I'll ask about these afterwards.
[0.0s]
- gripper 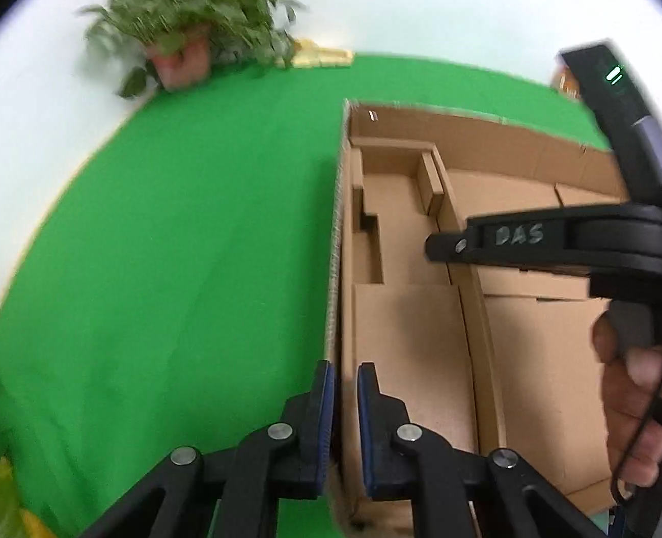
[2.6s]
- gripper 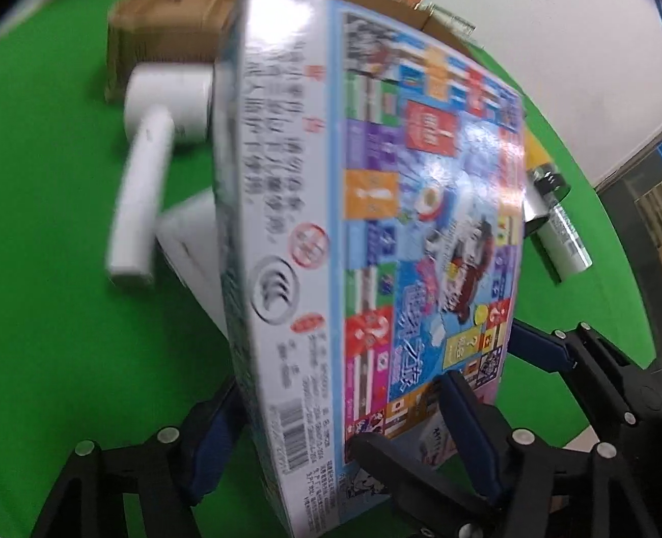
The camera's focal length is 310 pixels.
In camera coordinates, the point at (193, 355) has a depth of 14.4 centimetres.
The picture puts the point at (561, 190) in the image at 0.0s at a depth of 28.5 centimetres.
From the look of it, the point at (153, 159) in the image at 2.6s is 14.7 centimetres from the camera.
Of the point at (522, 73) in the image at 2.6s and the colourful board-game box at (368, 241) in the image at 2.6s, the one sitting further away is the point at (522, 73) in the image at 2.6s.
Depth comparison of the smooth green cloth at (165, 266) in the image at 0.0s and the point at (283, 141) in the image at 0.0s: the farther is the point at (283, 141) in the image at 0.0s.
